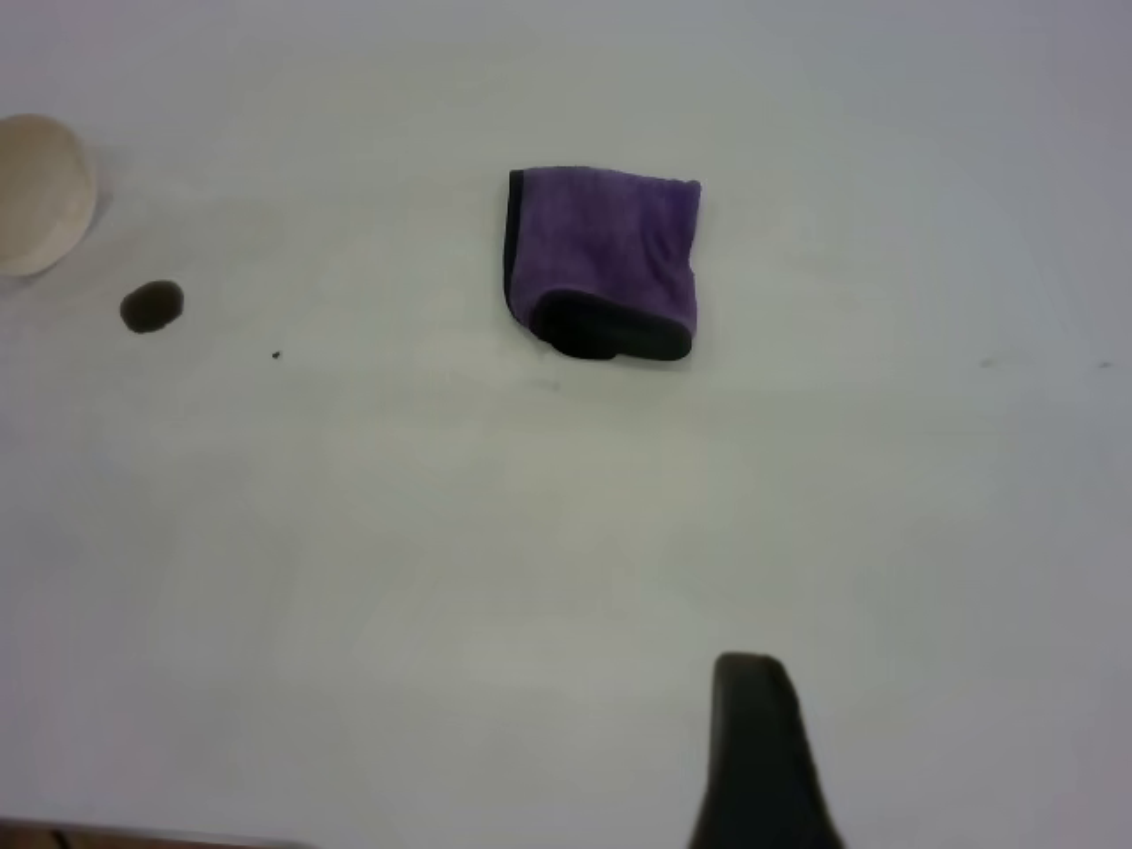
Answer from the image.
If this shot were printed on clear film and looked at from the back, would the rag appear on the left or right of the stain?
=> left
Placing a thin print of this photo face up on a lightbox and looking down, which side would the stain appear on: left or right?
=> left
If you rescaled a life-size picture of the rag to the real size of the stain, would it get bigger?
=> no
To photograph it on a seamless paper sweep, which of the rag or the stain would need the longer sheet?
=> the rag
